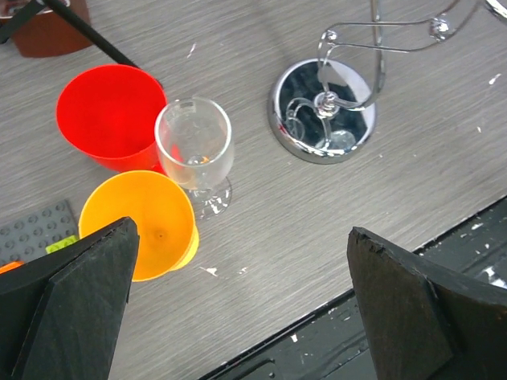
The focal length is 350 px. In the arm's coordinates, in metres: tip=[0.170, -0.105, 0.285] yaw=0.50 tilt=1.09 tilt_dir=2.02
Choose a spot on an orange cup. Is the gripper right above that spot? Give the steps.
Orange cup: pixel (141, 195)
Spot straight below the gripper: (223, 253)
Error right in the image ≈ -0.075 m
Error up in the image ≈ 0.043 m
Image right, in the arm's axes = (cos(yaw), sin(yaw)) = (cos(0.50), sin(0.50)) = (0.878, 0.479)
Image up, in the arm's axes = (-sin(yaw), cos(yaw)) = (-0.479, 0.878)
Move = error right × image right + error up × image up = -0.075 × (0.878, 0.479) + 0.043 × (-0.479, 0.878) = (-0.086, 0.002) m
New position = tip + move = (0.170, -0.105) + (-0.086, 0.002) = (0.084, -0.103) m
Distance to move = √((-0.086)² + 0.002²) = 0.086 m
Lined up (within 0.02 m)? 0.086 ≥ 0.02, so no
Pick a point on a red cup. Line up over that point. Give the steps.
Red cup: pixel (112, 102)
Spot straight below the gripper: (223, 253)
Error right in the image ≈ -0.108 m
Error up in the image ≈ 0.131 m
Image right, in the arm's axes = (cos(yaw), sin(yaw)) = (cos(0.50), sin(0.50)) = (0.878, 0.479)
Image up, in the arm's axes = (-sin(yaw), cos(yaw)) = (-0.479, 0.878)
Move = error right × image right + error up × image up = -0.108 × (0.878, 0.479) + 0.131 × (-0.479, 0.878) = (-0.158, 0.063) m
New position = tip + move = (0.170, -0.105) + (-0.158, 0.063) = (0.012, -0.042) m
Distance to move = √((-0.158)² + 0.063²) = 0.170 m
Already lined up (within 0.02 m)? 0.170 ≥ 0.02, so no
